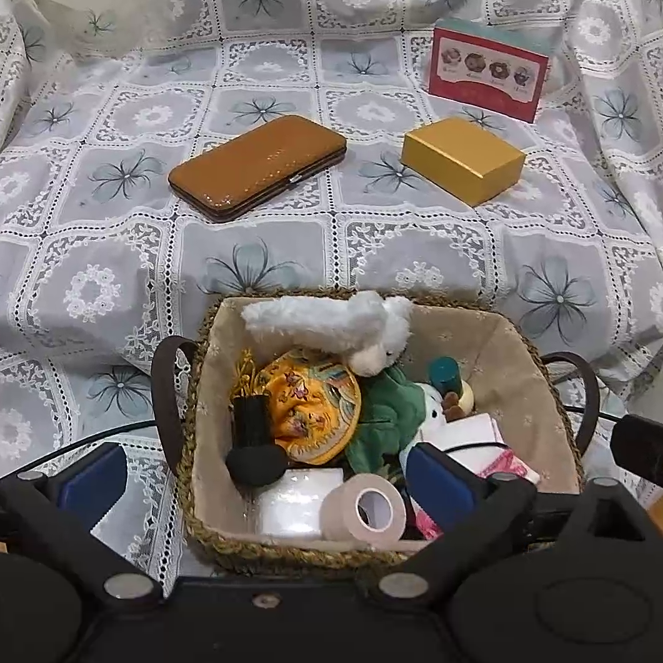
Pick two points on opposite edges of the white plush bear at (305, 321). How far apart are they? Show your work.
Physical size ~ 10.6 cm
Endpoints: (243, 309), (407, 341)
Size in the image = sqrt((407 - 243)**2 + (341 - 309)**2) = 167 px
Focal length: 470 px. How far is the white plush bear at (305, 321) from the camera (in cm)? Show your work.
Depth = focal length * physical size / size in the image = 470 * 10.6 / 167 = 29.8 cm
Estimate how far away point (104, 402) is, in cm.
36.6
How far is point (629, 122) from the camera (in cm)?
36.3
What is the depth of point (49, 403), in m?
0.375
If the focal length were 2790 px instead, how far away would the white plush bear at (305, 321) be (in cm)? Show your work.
Depth = focal length * physical size / size in the image = 2790 * 10.6 / 167 = 177.1 cm
